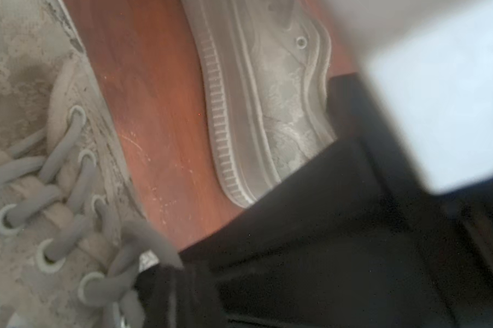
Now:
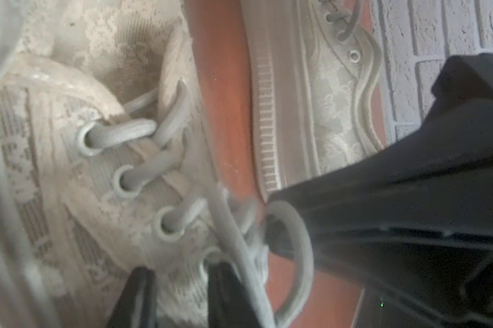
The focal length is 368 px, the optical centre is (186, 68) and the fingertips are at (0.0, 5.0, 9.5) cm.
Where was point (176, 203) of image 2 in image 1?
[56, 235]
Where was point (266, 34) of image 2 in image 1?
[209, 31]
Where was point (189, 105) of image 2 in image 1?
[86, 132]
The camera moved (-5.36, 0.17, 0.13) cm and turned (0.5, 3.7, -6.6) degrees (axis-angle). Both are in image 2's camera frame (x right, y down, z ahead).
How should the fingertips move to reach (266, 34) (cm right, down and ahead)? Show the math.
Same point in image 1: (209, 31)
Lens distortion: small
With the camera's turn undone = (209, 31) rotated by (-0.5, -3.7, 6.6) degrees = (189, 36)
Disparity in x = 189 − 266 = -77 px
Pixels from centre = 189 − 186 = 3 px
Depth = (focal length × move right − pixels from centre × move ahead) ÷ disparity = (368 × (-5.36) − 3 × 0.13) ÷ (-77) = (-1972.48 − 0.39) ÷ (-77) = -1972.87 ÷ (-77) = 25.6 cm
Right of the camera = (x − centre x) × depth ÷ focal length = (266 − 186) × 25.6 ÷ 368 = 5.6 cm
Down from the camera = (y − centre y) × depth ÷ focal length = (34 − 68) × 25.6 ÷ 368 = -2.4 cm
From the fingertips = (right, down, depth) − fingertips = (5.6, -2.4, 25.6) − (0.0, 5.0, 9.5) = (5.6, -7.4, 16.1) cm
Between the fingers? no
